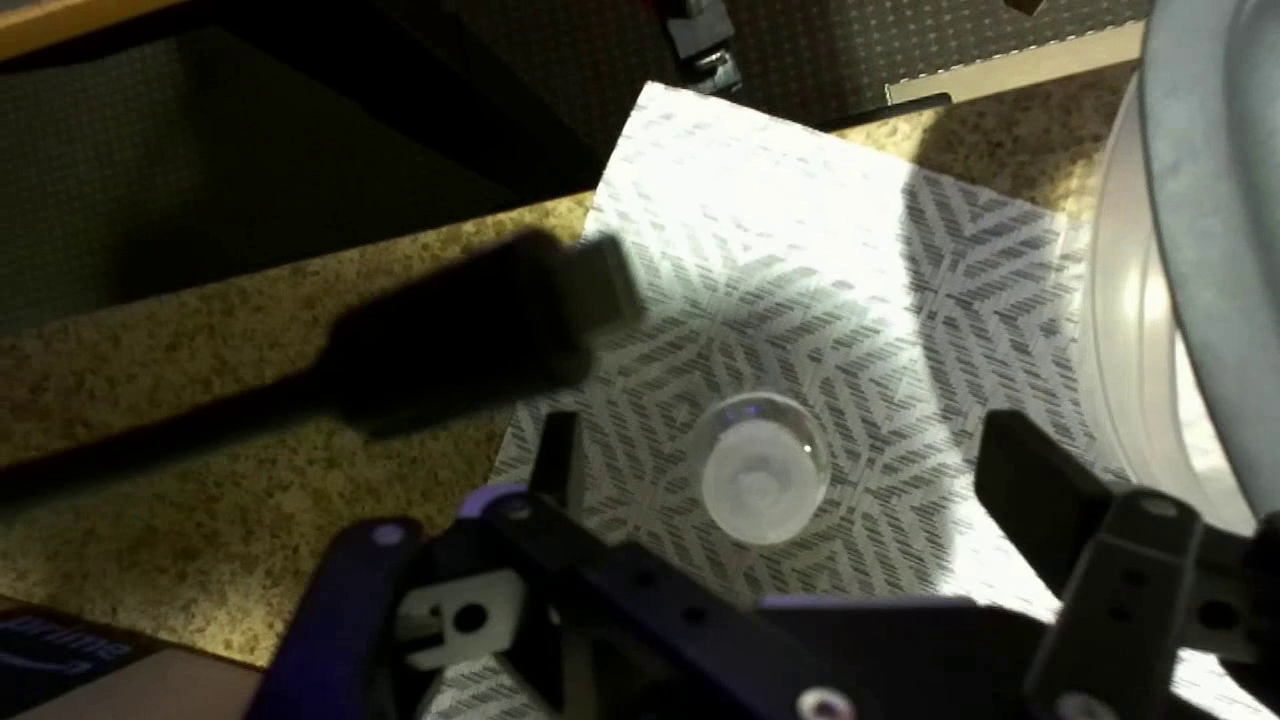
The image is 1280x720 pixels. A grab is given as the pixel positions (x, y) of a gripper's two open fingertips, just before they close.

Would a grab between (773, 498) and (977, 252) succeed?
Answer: No

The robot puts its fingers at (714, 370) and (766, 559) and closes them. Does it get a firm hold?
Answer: Yes

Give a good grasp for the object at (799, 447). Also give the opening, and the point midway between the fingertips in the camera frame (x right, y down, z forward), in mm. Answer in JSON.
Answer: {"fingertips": [[742, 557], [777, 365]], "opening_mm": 47, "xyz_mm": [28, 24, 178]}

